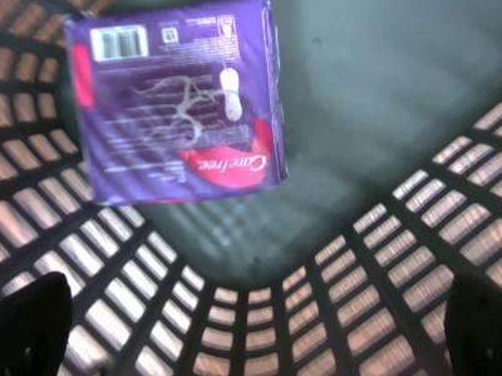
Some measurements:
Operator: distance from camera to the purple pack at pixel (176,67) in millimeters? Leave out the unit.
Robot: 243
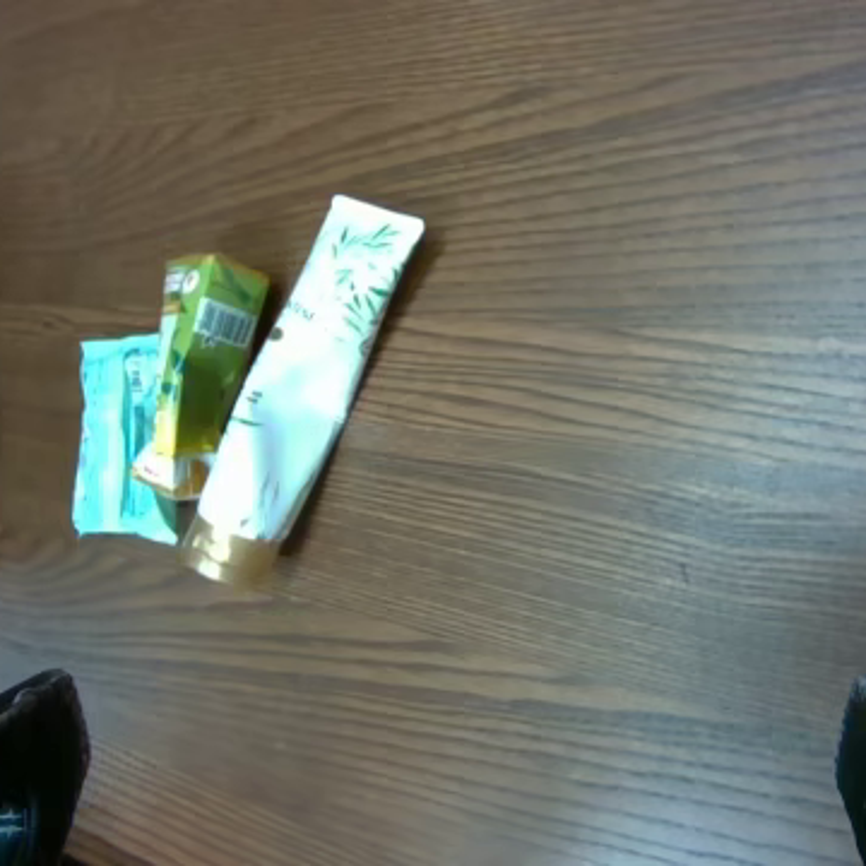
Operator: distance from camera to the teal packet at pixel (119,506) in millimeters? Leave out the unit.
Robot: 466
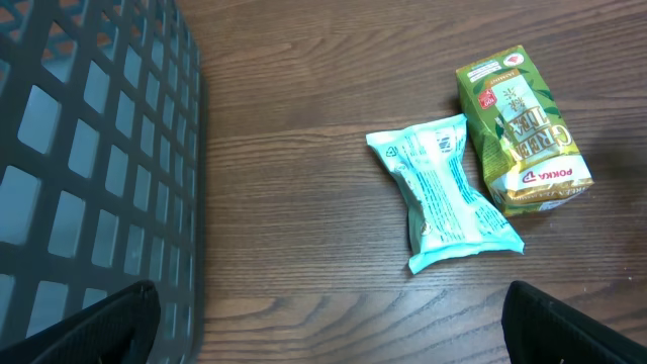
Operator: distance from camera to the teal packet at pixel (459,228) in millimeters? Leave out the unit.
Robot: 237
